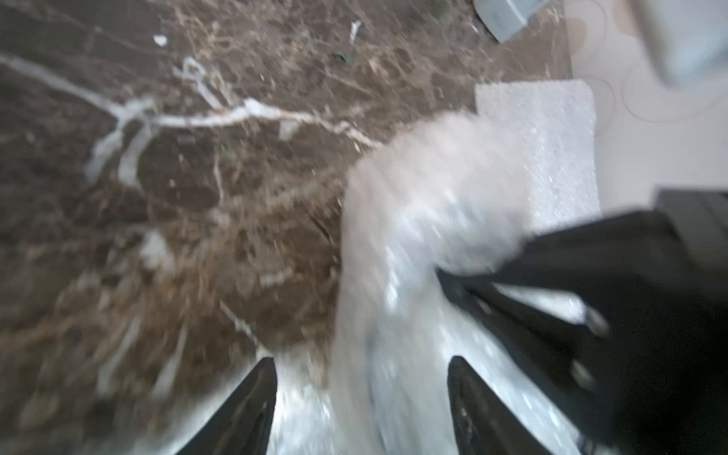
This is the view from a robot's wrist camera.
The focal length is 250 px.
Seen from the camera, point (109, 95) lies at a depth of 9.1 centimeters.
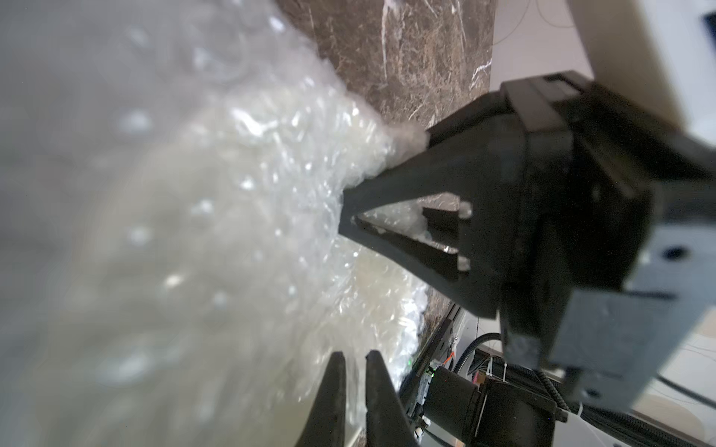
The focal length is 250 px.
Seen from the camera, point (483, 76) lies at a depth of 36.1 centimeters.
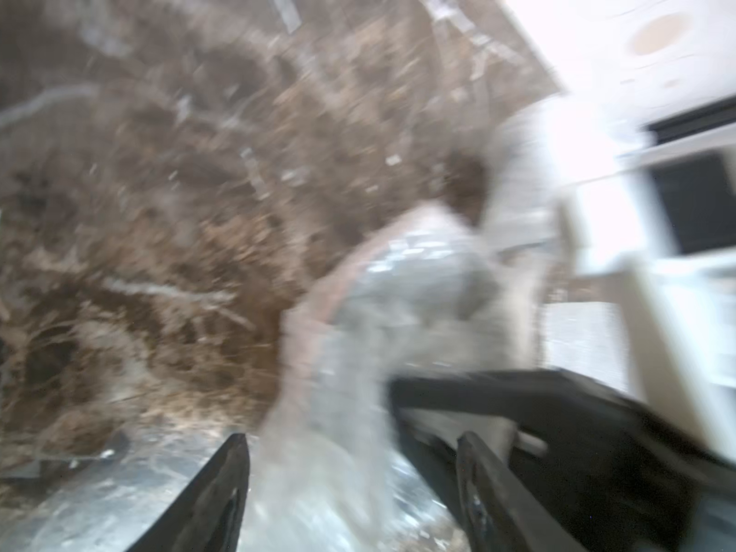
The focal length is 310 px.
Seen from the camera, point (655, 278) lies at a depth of 10.2 centimeters.
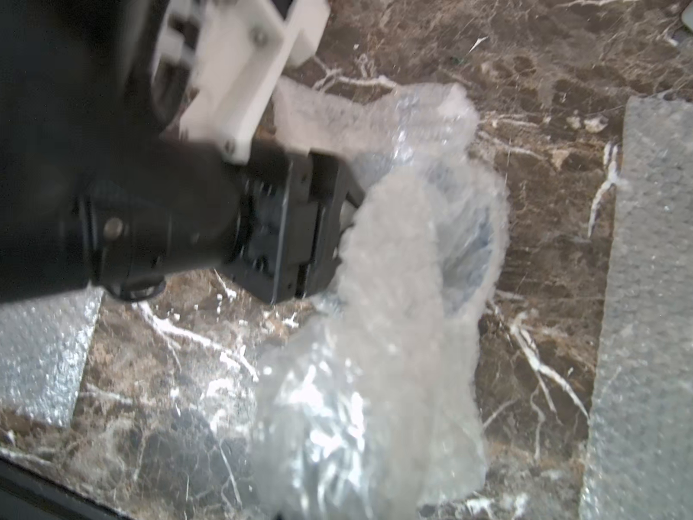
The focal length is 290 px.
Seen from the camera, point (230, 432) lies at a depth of 23.6 centimeters.
